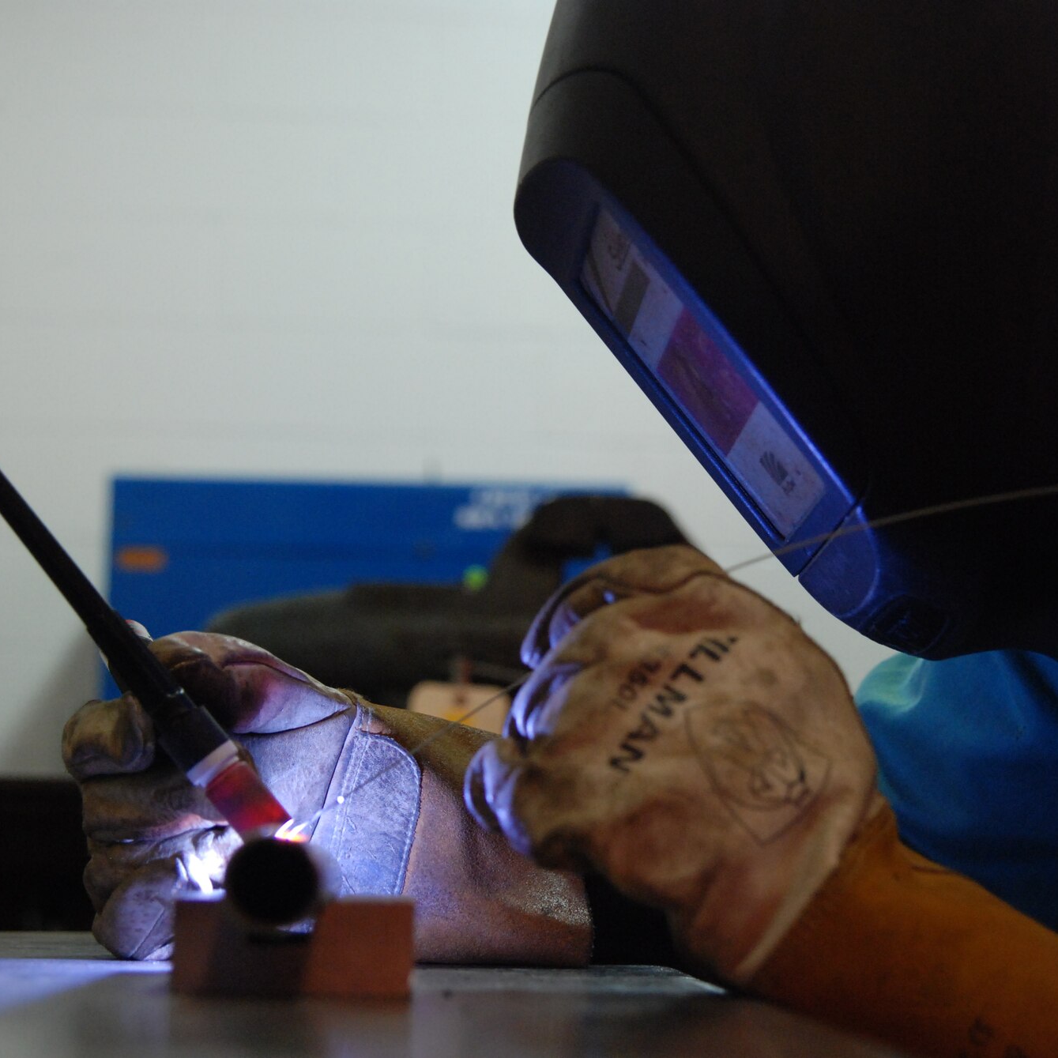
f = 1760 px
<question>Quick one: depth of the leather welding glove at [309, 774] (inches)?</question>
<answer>30.3 inches</answer>
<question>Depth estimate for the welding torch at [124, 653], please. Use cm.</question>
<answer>65.7 centimeters</answer>
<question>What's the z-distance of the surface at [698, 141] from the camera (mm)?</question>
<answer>681 millimeters</answer>
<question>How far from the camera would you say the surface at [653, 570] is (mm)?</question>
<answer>629 millimeters</answer>
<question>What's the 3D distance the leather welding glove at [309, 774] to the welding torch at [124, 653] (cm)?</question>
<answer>13.7 centimeters</answer>
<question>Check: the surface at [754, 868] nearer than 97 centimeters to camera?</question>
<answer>Yes</answer>
